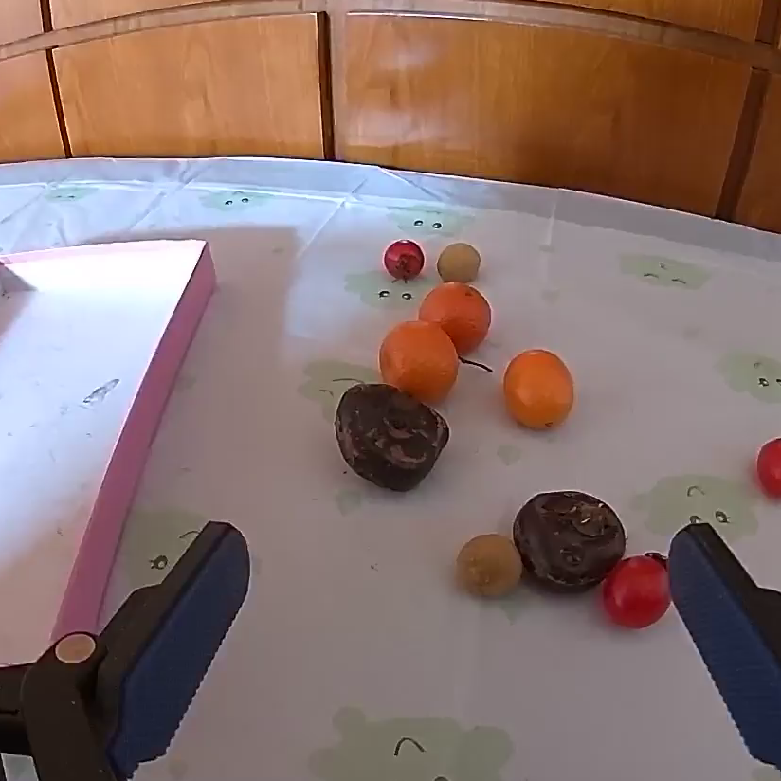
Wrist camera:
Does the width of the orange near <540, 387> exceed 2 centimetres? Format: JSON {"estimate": true}
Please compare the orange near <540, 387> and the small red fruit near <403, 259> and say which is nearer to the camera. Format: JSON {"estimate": "orange"}
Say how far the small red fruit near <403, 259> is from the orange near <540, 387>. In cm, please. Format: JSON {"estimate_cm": 14.0}
